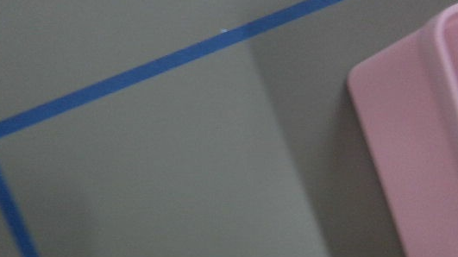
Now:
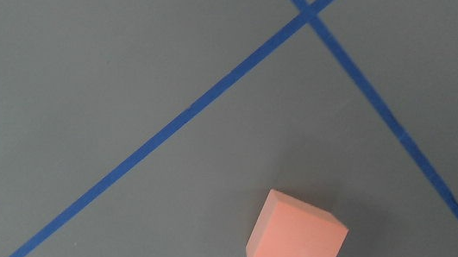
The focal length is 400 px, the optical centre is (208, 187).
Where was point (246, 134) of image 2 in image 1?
out of view
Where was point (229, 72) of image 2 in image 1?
out of view
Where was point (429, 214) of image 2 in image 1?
out of view
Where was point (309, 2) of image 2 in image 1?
out of view
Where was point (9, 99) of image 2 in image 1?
out of view
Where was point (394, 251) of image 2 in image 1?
out of view
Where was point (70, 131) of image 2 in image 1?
out of view
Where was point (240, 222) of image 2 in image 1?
out of view
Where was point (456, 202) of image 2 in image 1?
out of view
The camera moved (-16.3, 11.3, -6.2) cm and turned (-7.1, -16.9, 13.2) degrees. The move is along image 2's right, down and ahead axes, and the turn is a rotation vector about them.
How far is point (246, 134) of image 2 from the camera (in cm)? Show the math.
Match in image 1: out of view, so can't triangulate
Estimated depth ≈ 36.8 cm
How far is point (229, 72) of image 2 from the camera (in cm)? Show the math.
Match in image 1: out of view, so can't triangulate
Estimated depth ≈ 35.9 cm
